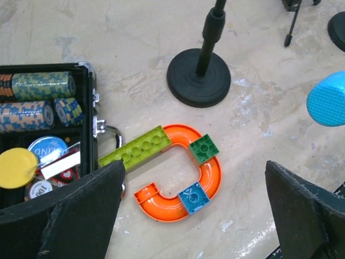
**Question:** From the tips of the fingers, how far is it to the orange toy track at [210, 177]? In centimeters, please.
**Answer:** 21.1 cm

